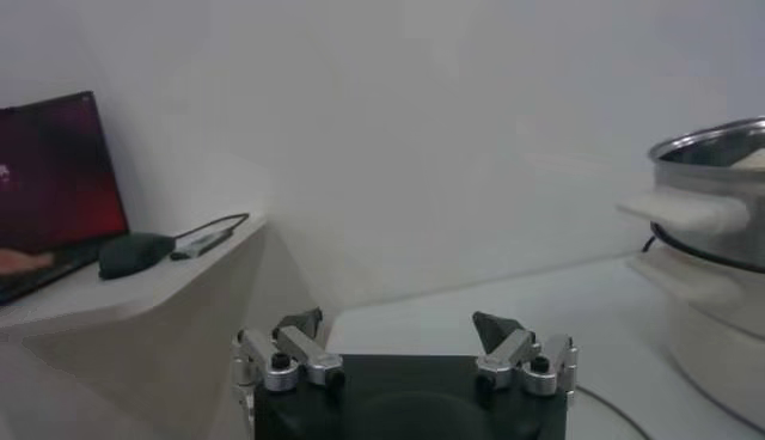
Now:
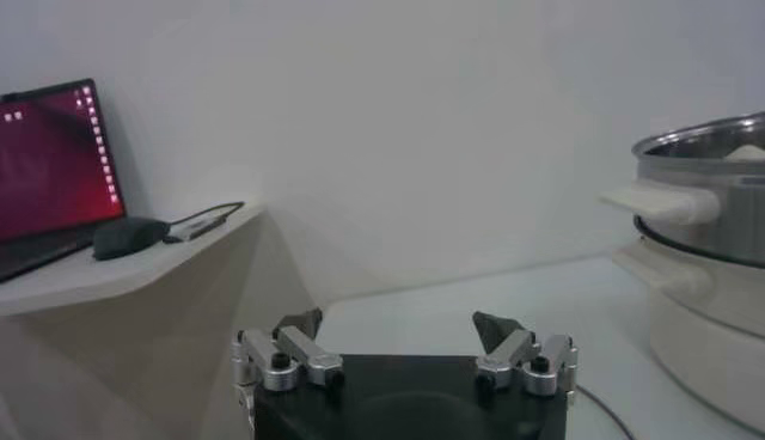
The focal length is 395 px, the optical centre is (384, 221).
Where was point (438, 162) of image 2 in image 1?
[444, 168]
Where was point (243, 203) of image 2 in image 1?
[248, 215]
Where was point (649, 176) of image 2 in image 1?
[668, 183]
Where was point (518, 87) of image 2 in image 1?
[524, 91]
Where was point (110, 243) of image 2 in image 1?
[116, 261]
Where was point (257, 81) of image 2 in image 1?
[260, 91]
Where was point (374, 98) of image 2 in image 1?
[379, 105]
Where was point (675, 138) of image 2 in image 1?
[691, 140]
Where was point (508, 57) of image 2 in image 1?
[514, 62]
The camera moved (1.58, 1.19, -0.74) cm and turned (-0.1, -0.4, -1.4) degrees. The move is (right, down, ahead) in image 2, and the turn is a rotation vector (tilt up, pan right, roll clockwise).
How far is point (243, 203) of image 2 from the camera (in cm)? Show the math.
Match in image 1: (248, 215)
Lens distortion: small
With the camera's turn undone = (248, 215) rotated by (0.1, 0.4, 1.4) degrees = (251, 211)
Disparity in x = 251 - 243 = 8 px, too small to triangulate
Depth by eye ~ 66.1 cm
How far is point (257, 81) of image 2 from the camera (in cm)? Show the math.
Match in image 1: (260, 91)
Lens distortion: small
With the camera's turn undone = (260, 91) rotated by (0.1, 0.4, 1.4) degrees = (266, 88)
Disparity in x = 266 - 257 = 9 px, too small to triangulate
Depth by eye ~ 60.8 cm
